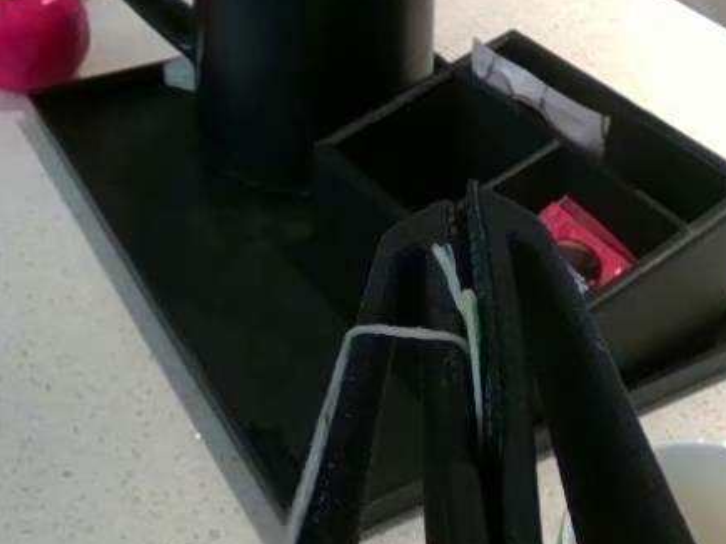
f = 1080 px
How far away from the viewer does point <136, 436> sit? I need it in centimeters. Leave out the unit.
44.5
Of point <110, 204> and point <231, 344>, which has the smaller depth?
point <231, 344>
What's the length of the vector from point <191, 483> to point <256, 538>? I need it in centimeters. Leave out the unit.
3.8
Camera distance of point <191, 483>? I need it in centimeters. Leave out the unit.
42.8
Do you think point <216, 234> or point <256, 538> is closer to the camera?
point <256, 538>
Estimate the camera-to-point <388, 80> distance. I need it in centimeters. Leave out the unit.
56.1
